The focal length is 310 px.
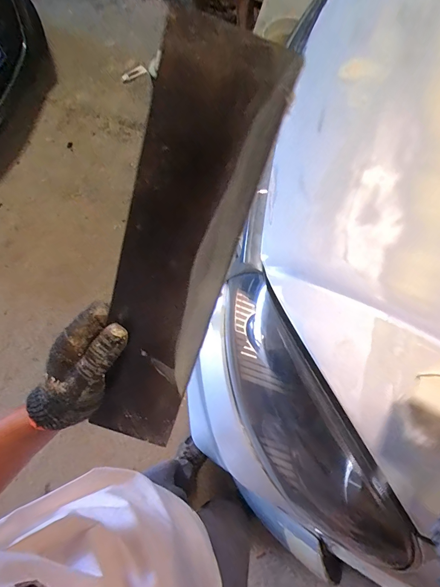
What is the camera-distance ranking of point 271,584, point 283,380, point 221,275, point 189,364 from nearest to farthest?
point 221,275, point 189,364, point 283,380, point 271,584

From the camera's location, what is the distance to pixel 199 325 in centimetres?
27.7

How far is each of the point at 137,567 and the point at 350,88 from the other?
643 mm

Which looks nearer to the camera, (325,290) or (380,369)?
(380,369)

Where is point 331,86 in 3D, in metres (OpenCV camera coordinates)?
(0.162, -0.298, 0.463)

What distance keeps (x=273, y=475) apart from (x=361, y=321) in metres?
0.296

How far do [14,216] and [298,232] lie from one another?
3.582 feet

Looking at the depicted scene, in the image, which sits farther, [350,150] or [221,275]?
[350,150]

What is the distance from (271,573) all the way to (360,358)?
1193mm

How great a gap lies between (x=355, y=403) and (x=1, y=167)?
3.551 ft

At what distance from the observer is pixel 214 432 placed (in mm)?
601

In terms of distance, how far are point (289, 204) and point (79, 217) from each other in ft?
3.740

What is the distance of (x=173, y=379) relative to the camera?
30.0 cm

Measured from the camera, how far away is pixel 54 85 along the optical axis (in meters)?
0.944

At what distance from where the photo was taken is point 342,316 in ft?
1.259

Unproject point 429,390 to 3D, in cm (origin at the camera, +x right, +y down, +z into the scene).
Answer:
(22.8, 10.6, 33.2)

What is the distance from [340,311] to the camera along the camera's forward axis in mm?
387

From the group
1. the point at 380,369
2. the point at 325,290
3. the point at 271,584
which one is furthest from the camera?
the point at 271,584

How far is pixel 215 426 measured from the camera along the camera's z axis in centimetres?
60.5

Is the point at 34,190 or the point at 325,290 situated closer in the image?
the point at 325,290

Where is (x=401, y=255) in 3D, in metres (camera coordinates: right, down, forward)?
(0.220, -0.045, 0.376)

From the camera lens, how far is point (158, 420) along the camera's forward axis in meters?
0.322

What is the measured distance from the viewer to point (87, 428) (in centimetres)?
104.8
